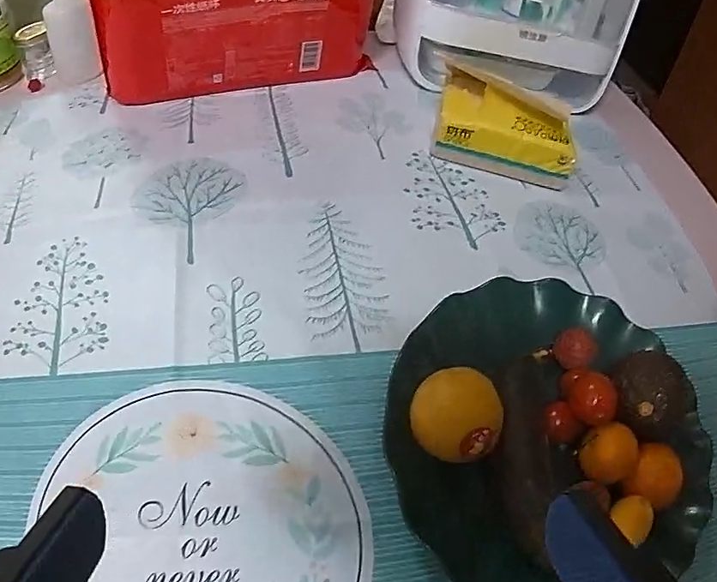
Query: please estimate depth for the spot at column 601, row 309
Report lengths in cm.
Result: Around 36.2 cm.
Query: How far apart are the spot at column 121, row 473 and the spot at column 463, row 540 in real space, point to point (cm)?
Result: Close to 19.8 cm.
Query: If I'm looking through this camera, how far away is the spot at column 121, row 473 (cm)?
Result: About 27.0 cm from the camera.
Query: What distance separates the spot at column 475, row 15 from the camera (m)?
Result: Depth: 0.472 m.
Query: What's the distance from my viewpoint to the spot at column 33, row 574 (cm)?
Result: About 6.8 cm from the camera.
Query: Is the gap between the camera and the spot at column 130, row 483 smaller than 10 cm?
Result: no
